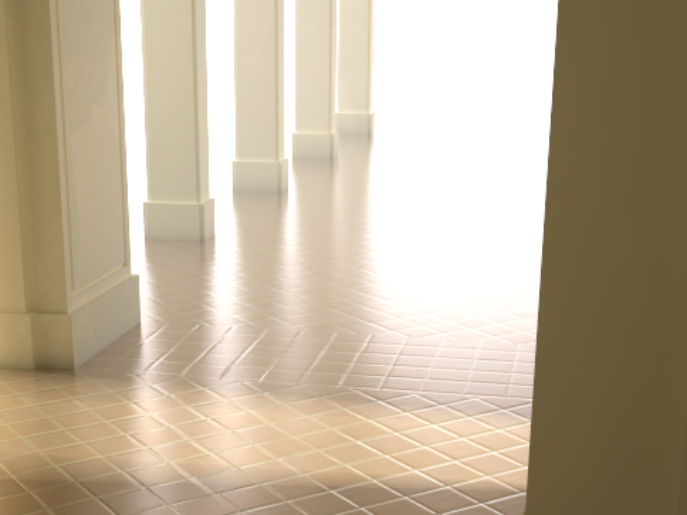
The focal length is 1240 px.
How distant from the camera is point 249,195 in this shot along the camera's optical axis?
58.7 ft

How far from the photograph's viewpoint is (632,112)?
12.8 feet

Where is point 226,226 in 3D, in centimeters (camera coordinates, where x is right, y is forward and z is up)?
(-145, 1541, 37)

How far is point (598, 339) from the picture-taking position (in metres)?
4.05

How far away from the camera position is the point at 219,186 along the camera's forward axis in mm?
18691

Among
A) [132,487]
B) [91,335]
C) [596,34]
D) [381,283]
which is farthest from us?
[381,283]

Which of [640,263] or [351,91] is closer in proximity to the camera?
[640,263]

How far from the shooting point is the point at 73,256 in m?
9.39

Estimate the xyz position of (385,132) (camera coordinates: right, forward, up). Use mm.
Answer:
(825, 26039, 2505)

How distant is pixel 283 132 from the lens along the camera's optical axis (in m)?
18.3

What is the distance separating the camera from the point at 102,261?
999 cm

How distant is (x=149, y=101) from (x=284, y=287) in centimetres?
339

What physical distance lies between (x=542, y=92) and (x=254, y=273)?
24.8 meters

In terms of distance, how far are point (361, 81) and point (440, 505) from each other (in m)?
19.2

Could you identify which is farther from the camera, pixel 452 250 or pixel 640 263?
pixel 452 250

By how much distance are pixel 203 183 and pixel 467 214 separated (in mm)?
3648

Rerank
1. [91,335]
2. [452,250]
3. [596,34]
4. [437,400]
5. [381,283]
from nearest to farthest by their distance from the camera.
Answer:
[596,34] < [437,400] < [91,335] < [381,283] < [452,250]

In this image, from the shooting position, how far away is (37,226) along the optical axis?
9.22 metres

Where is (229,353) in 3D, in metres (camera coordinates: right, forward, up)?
(-0.91, 9.80, -0.77)

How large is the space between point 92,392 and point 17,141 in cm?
192

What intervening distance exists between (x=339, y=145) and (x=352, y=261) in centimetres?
1072

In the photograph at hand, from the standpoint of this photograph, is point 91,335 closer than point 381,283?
Yes

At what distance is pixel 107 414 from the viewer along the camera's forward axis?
8295 millimetres
